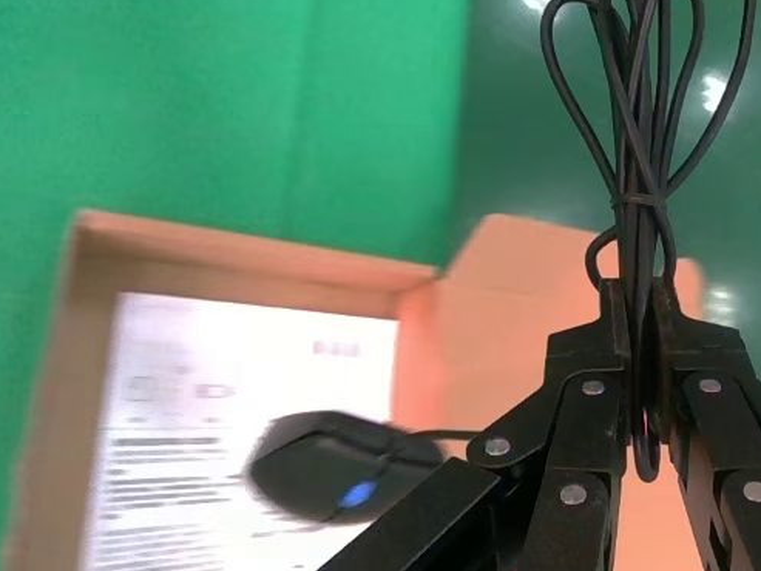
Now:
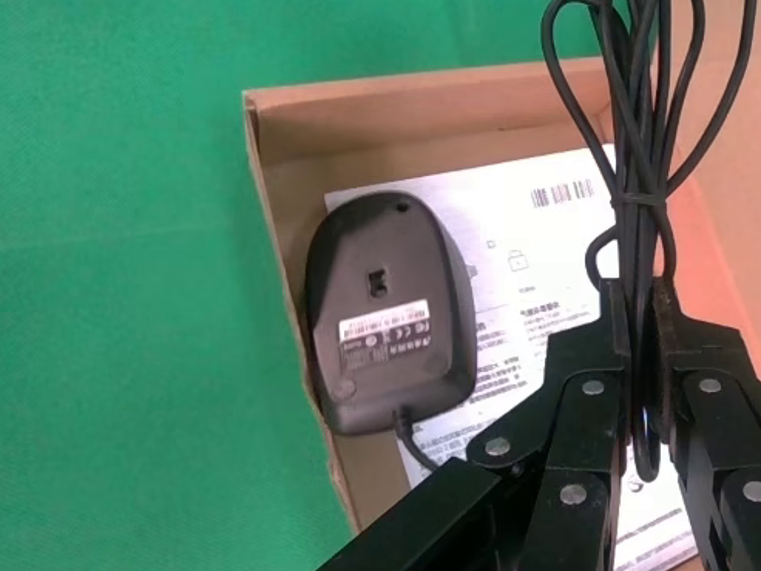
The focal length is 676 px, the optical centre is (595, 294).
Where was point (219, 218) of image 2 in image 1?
[8, 300]
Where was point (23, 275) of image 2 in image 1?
out of view
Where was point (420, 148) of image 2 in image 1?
[225, 283]
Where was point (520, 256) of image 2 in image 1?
[284, 393]
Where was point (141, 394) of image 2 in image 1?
out of view
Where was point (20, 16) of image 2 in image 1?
out of view
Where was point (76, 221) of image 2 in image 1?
out of view
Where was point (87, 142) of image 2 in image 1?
out of view
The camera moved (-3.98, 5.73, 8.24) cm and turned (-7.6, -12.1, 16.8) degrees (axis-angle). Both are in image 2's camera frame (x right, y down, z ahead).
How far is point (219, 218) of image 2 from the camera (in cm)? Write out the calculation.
Match in image 1: (8, 300)
Lens distortion: too large to triangulate
Depth by eye ≈ 26.9 cm
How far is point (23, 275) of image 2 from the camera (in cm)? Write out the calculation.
Match in image 1: out of view, so can't triangulate
Depth by eye ≈ 23.5 cm
